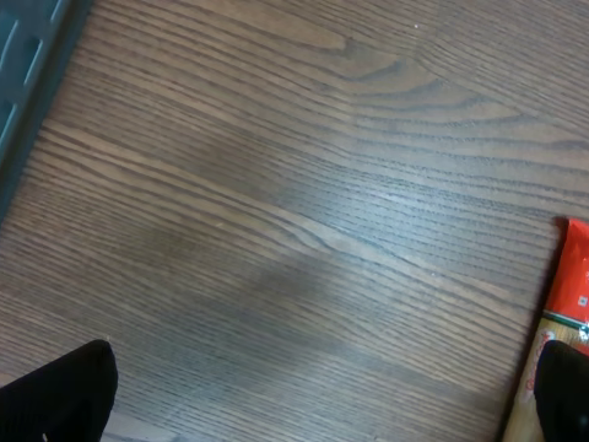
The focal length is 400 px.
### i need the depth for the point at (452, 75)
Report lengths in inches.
Roughly 10.5 inches.

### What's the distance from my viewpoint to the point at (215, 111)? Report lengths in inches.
Close to 10.4 inches.

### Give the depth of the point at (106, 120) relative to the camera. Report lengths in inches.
The camera is 10.4 inches from the point at (106, 120).

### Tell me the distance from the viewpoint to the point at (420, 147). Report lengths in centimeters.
The depth is 26.5 centimeters.

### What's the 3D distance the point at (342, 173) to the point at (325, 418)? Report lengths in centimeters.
Roughly 16.3 centimeters in a straight line.

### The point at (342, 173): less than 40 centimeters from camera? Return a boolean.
True

